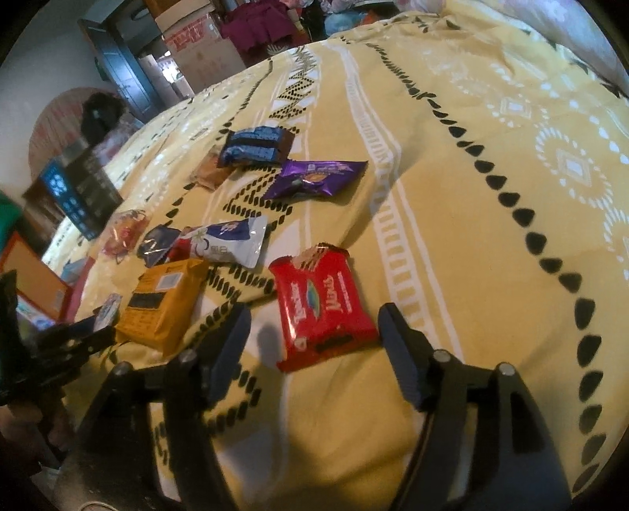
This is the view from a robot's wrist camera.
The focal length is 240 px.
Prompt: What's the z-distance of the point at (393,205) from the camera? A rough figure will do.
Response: Roughly 0.15 m.

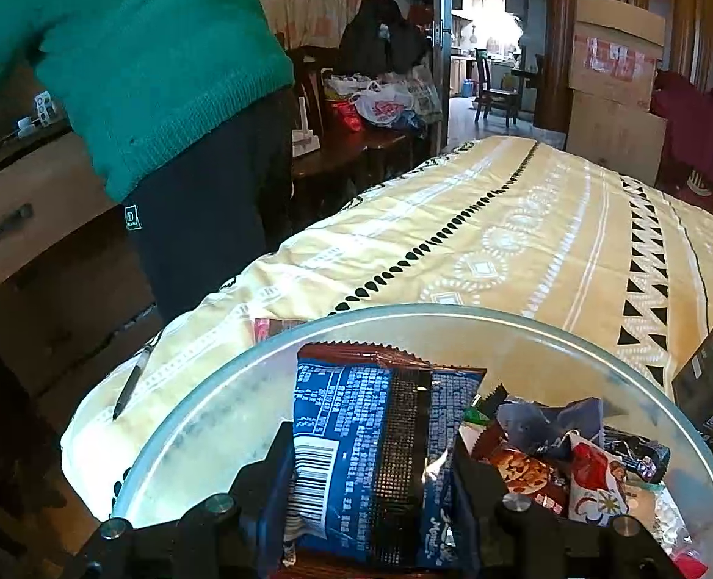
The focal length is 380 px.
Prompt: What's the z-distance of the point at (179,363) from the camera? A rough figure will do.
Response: Roughly 0.37 m.

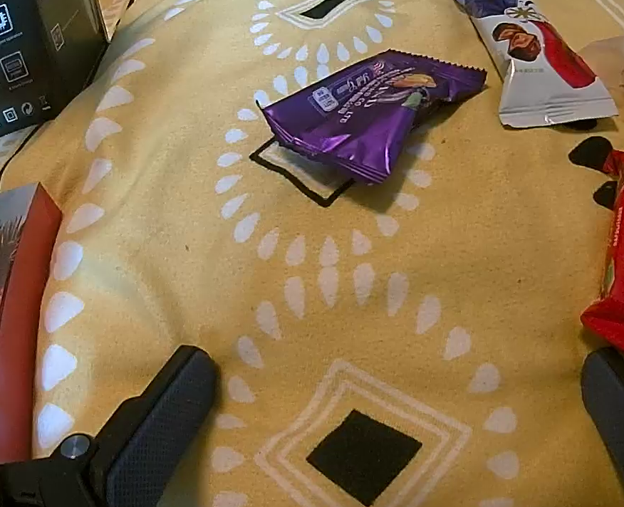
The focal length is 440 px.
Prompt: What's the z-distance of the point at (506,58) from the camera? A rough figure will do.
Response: Roughly 0.14 m.

